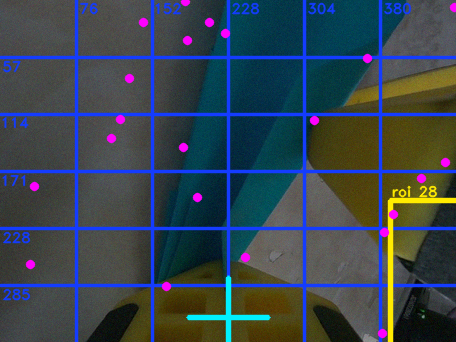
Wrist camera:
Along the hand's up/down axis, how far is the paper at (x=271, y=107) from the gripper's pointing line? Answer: 2.1 in up
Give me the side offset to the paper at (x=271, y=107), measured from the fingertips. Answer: 0.5 in to the right
